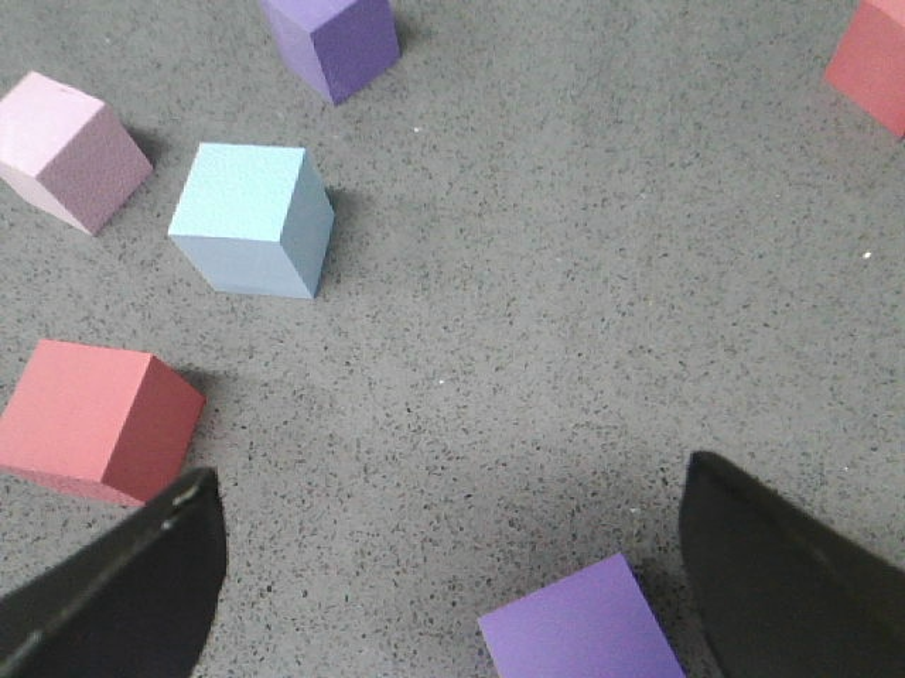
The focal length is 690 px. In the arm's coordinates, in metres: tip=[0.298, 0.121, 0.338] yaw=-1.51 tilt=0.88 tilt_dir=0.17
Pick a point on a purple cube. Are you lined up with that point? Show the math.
Purple cube: pixel (584, 633)
Spot straight below the gripper: (521, 627)
Gap right in the picture ≈ 0.023 m
Gap up in the picture ≈ -0.002 m
Picture right, in the arm's axes = (cos(yaw), sin(yaw)) = (cos(-1.51), sin(-1.51)) = (0.061, -0.998)
Picture up, in the arm's axes = (-sin(yaw), cos(yaw)) = (0.998, 0.061)
Move = gap right * picture right + gap up * picture up = 0.023 * (0.061, -0.998) + (-0.002) * (0.998, 0.061) = (-0.001, -0.023) m
Goal = tip + move = (0.298, 0.121) + (-0.001, -0.023) = (0.297, 0.098) m
Distance to move = sqrt((-0.001)^2 + (-0.023)^2) = 0.023 m
Lined up (within 0.02 m)? 0.023 >= 0.02, so no
